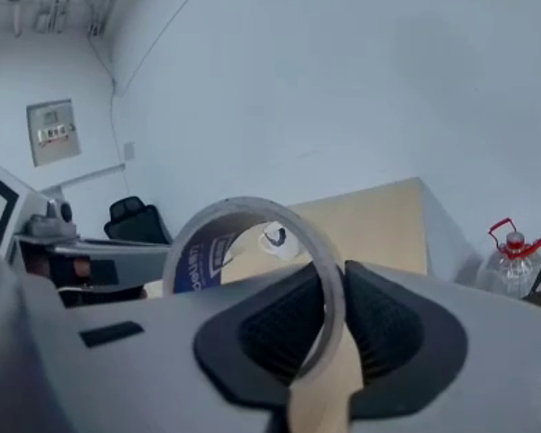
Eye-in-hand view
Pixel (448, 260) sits 719 millimeters from the camera.
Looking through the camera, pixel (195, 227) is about 120 millimeters away.
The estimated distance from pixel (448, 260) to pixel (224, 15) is 1650 millimeters.
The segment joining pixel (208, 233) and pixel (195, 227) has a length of 8 millimeters.
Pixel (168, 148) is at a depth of 1557 millimeters.
